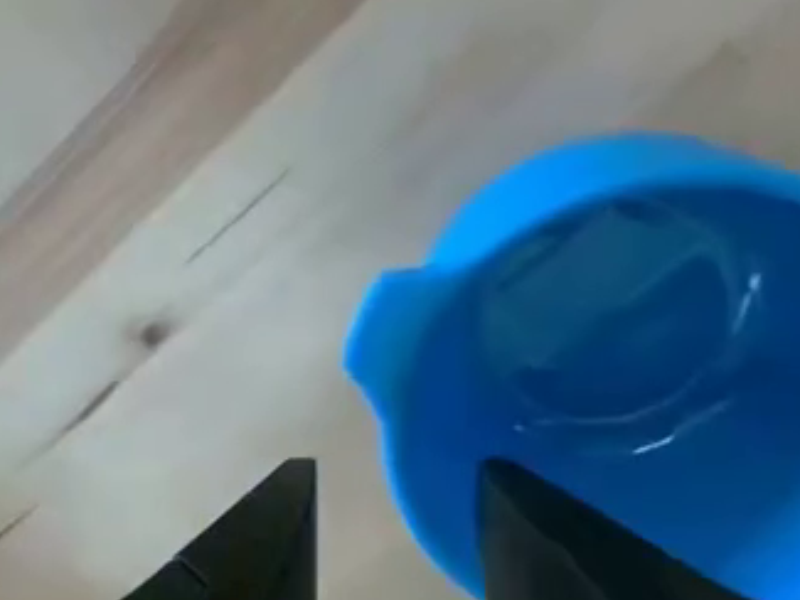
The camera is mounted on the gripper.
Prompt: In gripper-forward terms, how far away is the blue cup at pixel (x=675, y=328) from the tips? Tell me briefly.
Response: Looks like 41 millimetres.

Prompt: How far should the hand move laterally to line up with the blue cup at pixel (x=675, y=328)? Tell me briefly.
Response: Maybe 52 millimetres to the right.

